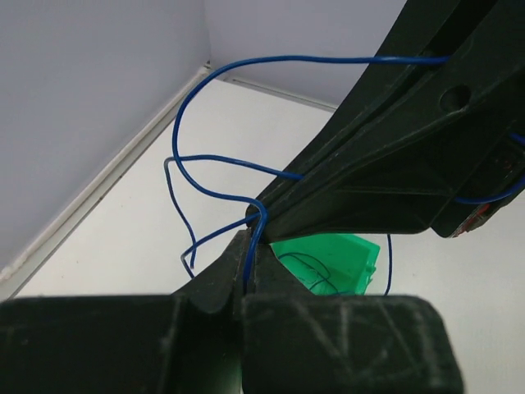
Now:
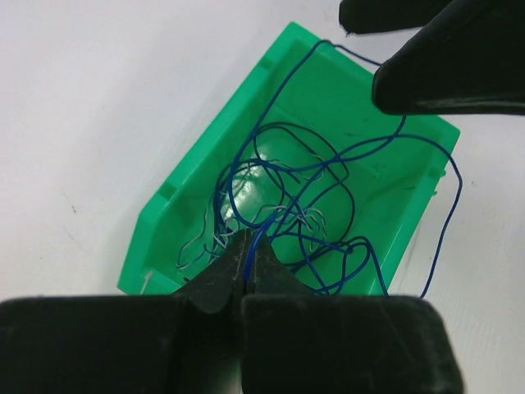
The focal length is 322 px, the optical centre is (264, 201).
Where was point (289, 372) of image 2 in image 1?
on the gripper
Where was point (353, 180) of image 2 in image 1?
[335, 278]
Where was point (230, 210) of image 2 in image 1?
hidden
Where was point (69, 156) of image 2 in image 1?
[176, 281]
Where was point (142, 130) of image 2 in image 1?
hidden
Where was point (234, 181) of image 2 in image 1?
hidden
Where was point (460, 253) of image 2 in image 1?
hidden
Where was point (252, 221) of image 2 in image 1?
hidden
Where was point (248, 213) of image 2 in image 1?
hidden
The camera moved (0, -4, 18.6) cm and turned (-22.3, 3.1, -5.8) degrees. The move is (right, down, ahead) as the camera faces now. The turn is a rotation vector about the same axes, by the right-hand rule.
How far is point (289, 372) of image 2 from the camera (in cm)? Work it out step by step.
In image 1: it moves with the camera, so can't triangulate
Depth ≈ 2.9 cm
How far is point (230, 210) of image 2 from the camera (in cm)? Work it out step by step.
In image 1: hidden, so can't triangulate
Depth ≈ 22.7 cm
